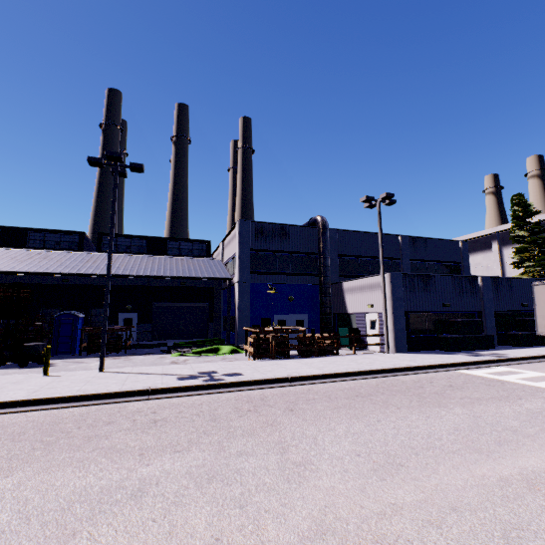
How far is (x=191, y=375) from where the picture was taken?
43.9ft

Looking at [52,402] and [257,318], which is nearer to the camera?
[52,402]

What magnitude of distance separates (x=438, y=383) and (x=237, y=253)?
56.6 feet

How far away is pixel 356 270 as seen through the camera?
28.9m

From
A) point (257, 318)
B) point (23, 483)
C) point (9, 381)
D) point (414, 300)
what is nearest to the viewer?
point (23, 483)

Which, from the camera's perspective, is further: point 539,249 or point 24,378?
point 539,249

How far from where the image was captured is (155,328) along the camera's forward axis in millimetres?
29999

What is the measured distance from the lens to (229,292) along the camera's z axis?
86.0 ft

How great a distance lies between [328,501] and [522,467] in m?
3.59

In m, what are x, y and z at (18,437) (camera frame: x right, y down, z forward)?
(-5.68, 3.71, 7.54)

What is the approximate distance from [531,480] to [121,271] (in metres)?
25.2

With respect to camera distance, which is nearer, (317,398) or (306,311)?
(317,398)

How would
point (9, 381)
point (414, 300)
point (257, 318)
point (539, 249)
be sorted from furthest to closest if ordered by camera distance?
point (539, 249) → point (257, 318) → point (414, 300) → point (9, 381)

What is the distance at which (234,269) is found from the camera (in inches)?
1106

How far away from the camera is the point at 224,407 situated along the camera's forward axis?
9568mm

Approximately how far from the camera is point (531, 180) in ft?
165

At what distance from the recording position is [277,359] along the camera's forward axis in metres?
17.6

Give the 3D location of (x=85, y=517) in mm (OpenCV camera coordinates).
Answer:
(-2495, 3283, 4486)

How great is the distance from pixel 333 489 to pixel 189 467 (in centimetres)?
255

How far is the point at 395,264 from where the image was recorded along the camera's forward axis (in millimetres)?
30347

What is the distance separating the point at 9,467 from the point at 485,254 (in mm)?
61113

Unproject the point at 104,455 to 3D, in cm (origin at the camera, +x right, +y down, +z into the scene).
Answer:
(-324, 355, 643)

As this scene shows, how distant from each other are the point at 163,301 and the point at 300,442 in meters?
25.8
